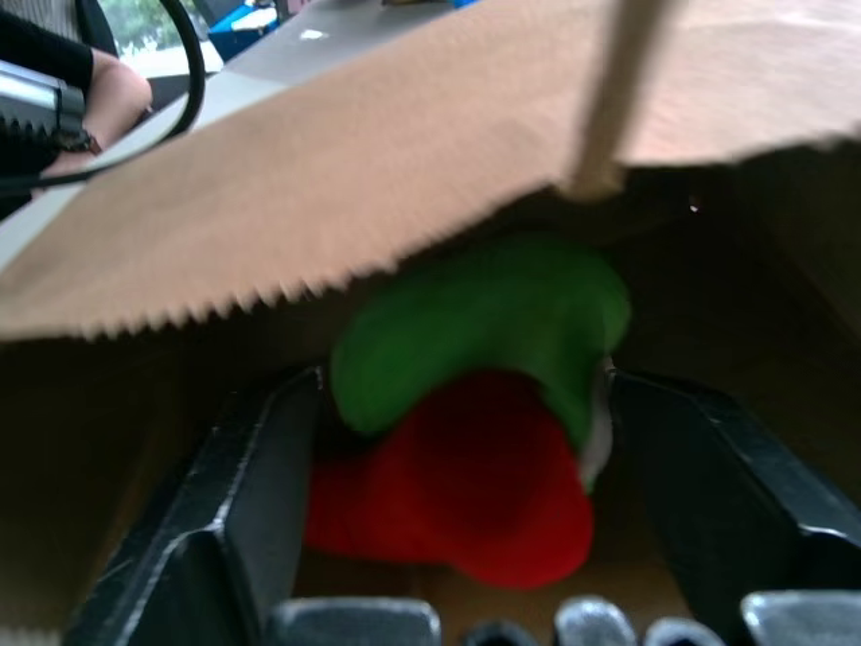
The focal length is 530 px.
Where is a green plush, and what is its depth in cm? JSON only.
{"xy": [533, 306], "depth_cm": 10.8}
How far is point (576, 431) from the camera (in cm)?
10.3
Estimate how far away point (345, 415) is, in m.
0.114
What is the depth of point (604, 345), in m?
0.110
